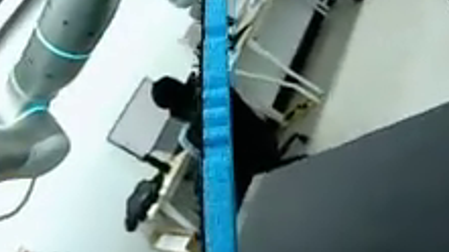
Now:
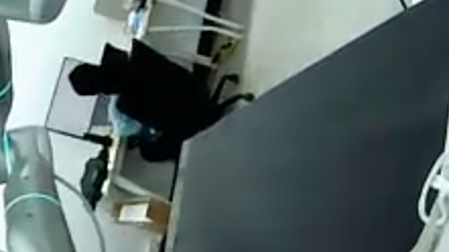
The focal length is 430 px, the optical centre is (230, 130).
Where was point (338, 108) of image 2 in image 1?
[434, 157]
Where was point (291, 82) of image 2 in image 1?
[387, 129]
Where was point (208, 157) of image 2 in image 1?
[283, 188]
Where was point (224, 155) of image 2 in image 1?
[303, 187]
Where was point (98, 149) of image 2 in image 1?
[154, 172]
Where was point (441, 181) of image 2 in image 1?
out of view
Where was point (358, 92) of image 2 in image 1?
out of view
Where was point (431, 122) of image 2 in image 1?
out of view
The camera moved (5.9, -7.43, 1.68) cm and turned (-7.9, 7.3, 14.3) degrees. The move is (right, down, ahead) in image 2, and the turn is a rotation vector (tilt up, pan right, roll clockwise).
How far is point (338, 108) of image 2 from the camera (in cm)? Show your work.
Same point in image 1: (434, 157)
Lens distortion: too large to triangulate
Estimated depth ≈ 56.4 cm
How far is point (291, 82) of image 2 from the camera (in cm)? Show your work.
Same point in image 1: (387, 129)
Lens distortion: too large to triangulate
Estimated depth ≈ 70.8 cm
